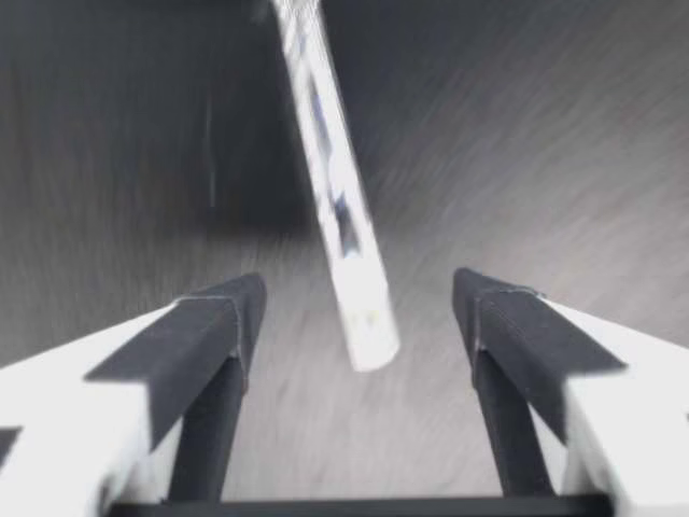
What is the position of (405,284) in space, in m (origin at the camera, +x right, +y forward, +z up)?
(0.013, 0.220, -0.010)

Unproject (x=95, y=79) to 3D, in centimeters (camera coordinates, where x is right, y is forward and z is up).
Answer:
(-7.5, 19.1, 4.9)

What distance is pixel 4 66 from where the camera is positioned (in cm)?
18.7

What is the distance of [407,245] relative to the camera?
0.216 metres

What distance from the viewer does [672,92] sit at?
21.3 cm

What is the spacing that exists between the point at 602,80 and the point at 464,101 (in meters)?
0.043

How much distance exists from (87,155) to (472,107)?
11.3cm

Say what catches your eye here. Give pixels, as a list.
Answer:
- fork handle [341,222]

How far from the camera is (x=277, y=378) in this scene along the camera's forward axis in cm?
22.2

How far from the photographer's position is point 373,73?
20.1cm

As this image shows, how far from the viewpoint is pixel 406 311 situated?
0.222 metres

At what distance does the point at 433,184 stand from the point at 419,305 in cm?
4.0

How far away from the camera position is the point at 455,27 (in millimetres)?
200

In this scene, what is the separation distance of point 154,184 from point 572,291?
13.7 centimetres

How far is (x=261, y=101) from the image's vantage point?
19.8 cm
